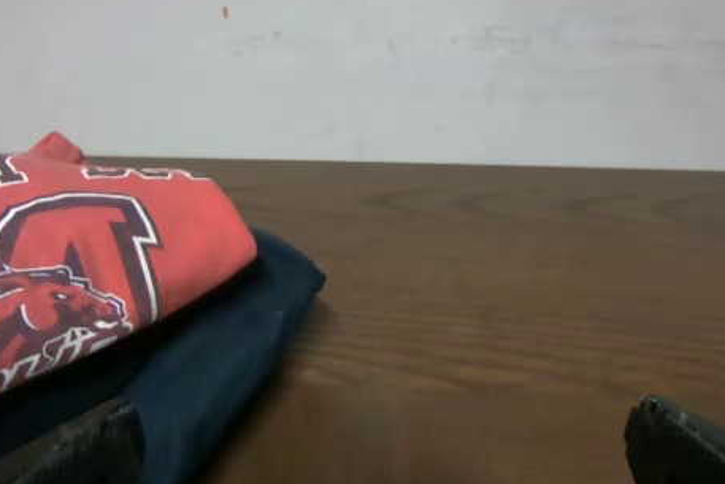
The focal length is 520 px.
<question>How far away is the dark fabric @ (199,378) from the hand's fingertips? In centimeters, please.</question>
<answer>17.9</answer>
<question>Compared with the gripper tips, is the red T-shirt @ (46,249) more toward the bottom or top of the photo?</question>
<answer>top</answer>
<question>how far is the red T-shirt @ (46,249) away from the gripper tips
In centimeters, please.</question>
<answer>17.4</answer>
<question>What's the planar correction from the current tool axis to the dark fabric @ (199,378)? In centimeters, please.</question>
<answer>9.0 left; 9.5 down</answer>
